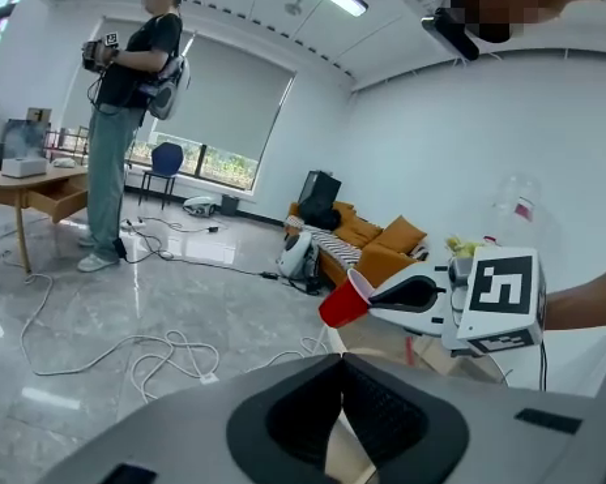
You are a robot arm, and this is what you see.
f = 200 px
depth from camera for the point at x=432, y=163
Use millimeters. About 1530 mm
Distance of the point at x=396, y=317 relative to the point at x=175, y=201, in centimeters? About 334.6 cm
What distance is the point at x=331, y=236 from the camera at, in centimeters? About 199.1 cm
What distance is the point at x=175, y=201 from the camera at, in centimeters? About 278.7 cm
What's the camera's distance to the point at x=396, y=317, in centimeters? About 20.6 cm
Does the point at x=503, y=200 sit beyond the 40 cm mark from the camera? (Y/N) Y
